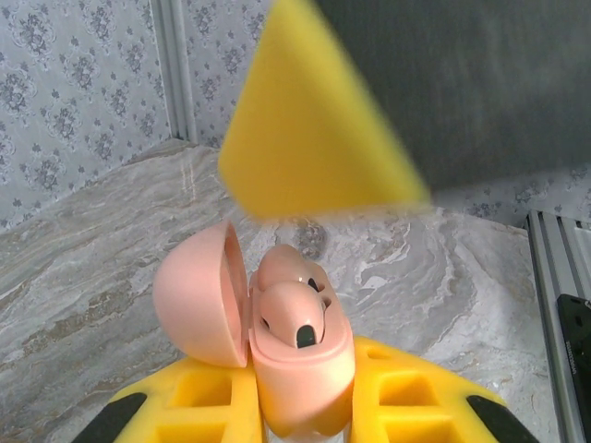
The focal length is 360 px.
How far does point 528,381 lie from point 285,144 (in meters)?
0.434

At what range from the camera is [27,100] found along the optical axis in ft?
1.683

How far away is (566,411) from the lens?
0.350 metres

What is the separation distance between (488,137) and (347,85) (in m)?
0.020

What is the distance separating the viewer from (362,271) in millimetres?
488

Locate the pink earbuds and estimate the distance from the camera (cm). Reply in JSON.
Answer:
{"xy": [297, 317], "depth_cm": 6.6}

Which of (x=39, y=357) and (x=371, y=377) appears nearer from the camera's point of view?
(x=371, y=377)

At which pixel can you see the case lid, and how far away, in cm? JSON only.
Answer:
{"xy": [199, 295], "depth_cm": 6.2}

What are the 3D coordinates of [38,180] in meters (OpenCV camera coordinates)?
(-0.407, -0.065, 0.558)

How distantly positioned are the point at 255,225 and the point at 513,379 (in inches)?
14.84

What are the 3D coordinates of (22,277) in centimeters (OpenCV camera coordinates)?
(-34.3, 6.8, 44.3)

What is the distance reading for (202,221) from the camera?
55.3 cm

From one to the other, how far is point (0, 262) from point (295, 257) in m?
0.537

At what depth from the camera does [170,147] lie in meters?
0.746

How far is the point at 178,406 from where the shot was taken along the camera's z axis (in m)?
0.063

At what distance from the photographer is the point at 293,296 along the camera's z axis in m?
0.069

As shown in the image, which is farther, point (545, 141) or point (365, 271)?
point (365, 271)

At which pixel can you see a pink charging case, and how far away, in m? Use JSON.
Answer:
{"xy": [306, 378], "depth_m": 0.063}

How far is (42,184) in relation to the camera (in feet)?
1.855
